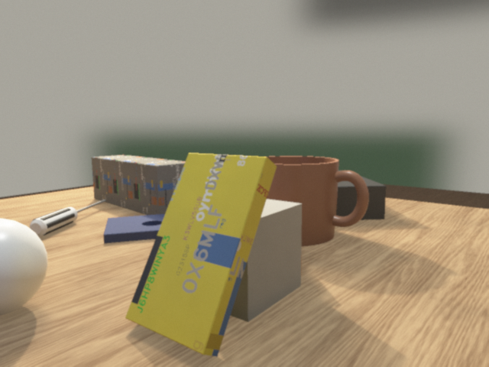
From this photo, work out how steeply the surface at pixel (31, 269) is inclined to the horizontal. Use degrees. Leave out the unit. 89
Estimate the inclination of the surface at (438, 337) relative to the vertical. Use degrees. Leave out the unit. 90
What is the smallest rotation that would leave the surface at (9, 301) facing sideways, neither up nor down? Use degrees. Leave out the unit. 30
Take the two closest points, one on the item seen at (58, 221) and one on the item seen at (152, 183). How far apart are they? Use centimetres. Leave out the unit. 1.5
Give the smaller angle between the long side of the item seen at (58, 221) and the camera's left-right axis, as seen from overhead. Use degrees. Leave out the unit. 83
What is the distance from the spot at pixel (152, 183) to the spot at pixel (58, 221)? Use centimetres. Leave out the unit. 10.9
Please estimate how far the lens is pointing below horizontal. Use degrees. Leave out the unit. 9
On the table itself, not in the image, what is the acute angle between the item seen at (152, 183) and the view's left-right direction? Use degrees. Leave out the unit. 46
